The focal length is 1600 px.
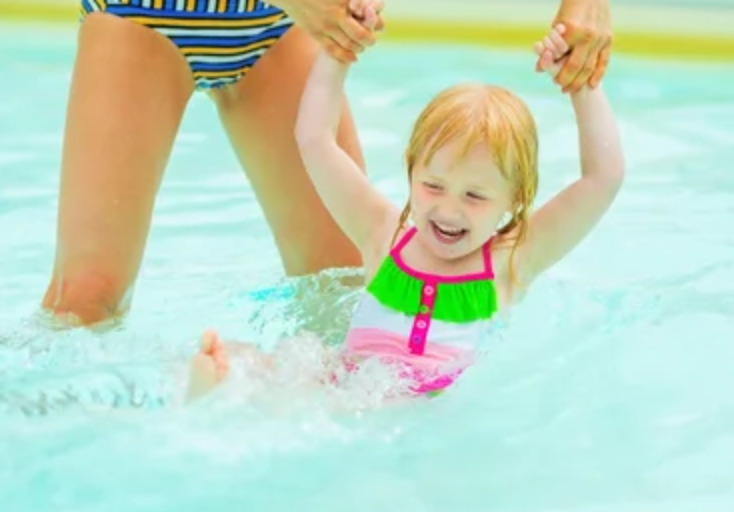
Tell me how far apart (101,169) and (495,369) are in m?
0.81

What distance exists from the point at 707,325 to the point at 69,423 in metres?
1.40

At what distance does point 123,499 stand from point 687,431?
38.9 inches

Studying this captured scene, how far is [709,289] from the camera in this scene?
142 inches

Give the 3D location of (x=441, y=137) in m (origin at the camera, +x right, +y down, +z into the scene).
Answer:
(0.12, -0.19, 2.62)

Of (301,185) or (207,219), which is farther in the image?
(207,219)

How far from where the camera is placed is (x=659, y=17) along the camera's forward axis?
6.49m

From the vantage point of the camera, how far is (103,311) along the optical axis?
2.84 metres

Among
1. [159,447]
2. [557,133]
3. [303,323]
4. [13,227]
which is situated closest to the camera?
[159,447]

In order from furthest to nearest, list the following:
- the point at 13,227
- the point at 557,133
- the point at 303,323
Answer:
the point at 557,133, the point at 13,227, the point at 303,323

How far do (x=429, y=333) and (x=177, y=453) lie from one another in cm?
49

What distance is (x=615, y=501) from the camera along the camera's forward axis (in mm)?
2515

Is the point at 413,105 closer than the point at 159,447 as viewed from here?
No

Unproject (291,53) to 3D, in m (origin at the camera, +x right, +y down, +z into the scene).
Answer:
(-0.14, -0.37, 2.97)

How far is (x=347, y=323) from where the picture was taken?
311 centimetres

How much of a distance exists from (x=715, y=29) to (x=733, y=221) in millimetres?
2403

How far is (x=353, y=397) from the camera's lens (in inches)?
106

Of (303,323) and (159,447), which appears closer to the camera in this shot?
(159,447)

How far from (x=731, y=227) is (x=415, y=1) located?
294cm

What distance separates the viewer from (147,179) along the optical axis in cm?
286

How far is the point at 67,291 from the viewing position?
2816 mm

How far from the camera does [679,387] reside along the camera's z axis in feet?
9.82

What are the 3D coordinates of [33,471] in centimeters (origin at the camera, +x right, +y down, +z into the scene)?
(-52, 34, 252)
